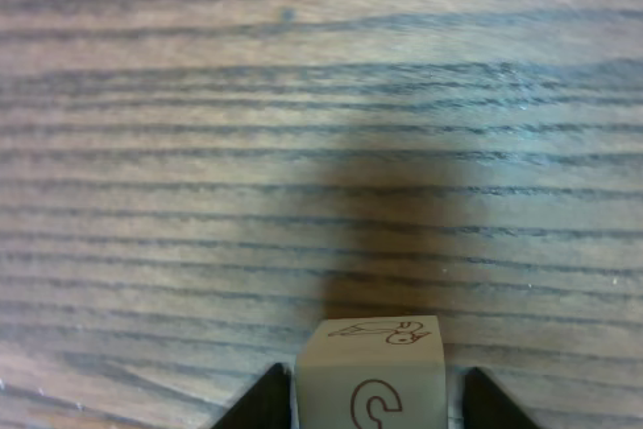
Q1. What's the distance to the pale wooden cube at (370, 416) from the camera position (cm)?
A1. 7.9 centimeters from the camera.

Q2. Please report the left/right offset of the pale wooden cube at (370, 416) from the gripper. [cm]
A2. From here, 0.3 centimeters left.

